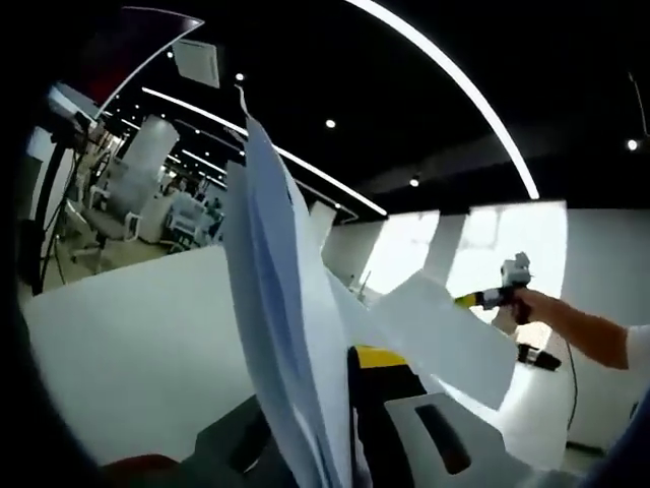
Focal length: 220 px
Is point column 438, row 179 at a shallower depth than point column 362, row 211?
Yes.
Which one is less deep in the scene, point column 340, row 241 or point column 504, row 294?
Point column 504, row 294.
does point column 378, row 184 exceed 800 centimetres in distance from the camera
No.
How far is it from point column 504, row 294 over to point column 505, row 277? Roughly is fine. Don't use digits.
Five centimetres.
Has point column 505, row 277 got more than 70 centimetres of space between it and the camera?
No.
From where this photo was taken, how far away is point column 498, row 168? Roughly is fine. Don't use digits.
Two hundred nine centimetres.
